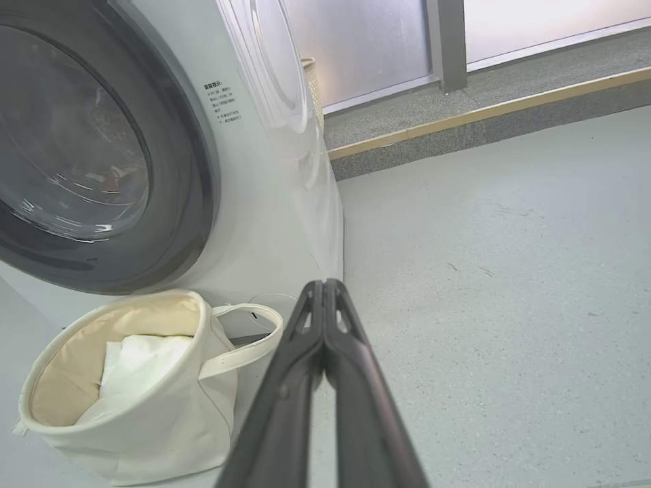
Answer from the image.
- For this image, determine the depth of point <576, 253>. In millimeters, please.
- ~667 millimeters
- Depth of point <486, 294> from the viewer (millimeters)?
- ~652 millimeters
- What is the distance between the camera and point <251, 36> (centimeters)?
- ~42.9 centimeters
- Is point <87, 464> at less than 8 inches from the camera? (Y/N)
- N
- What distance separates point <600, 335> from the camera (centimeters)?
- ~53.0 centimeters
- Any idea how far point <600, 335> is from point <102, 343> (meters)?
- ~0.876 meters
